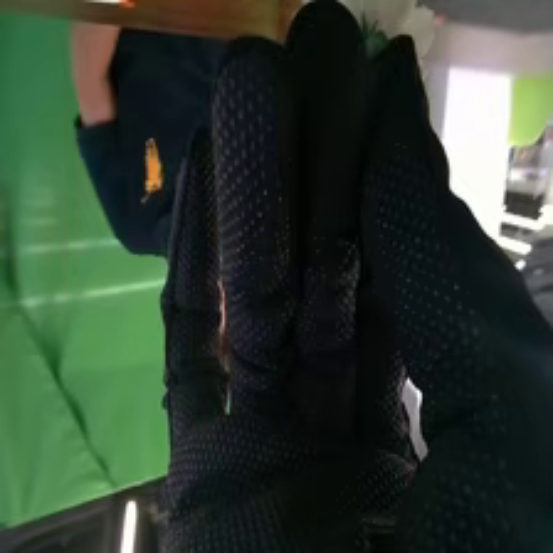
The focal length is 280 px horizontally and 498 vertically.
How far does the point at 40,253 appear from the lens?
1.068 meters

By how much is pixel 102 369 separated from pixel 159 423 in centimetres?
30.1

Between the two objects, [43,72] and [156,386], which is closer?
[43,72]

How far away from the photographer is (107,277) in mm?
1179

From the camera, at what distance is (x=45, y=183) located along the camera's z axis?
1044mm

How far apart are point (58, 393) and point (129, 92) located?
0.907 m

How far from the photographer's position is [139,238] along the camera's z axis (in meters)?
0.761

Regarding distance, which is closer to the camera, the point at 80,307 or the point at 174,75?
the point at 174,75

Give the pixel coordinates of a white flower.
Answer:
(401, 18)

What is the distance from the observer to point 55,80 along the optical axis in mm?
1013

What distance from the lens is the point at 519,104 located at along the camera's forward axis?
1.539 metres

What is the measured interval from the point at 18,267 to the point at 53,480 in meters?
0.540

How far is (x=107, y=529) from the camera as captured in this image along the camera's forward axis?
6.978 ft

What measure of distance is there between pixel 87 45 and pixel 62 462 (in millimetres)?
1083

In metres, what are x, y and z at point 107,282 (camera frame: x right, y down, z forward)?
(-0.733, 0.019, 1.183)

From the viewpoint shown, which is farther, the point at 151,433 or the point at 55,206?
the point at 151,433

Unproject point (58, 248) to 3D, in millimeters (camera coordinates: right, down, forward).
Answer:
(-872, -59, 1089)

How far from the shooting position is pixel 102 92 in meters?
0.671
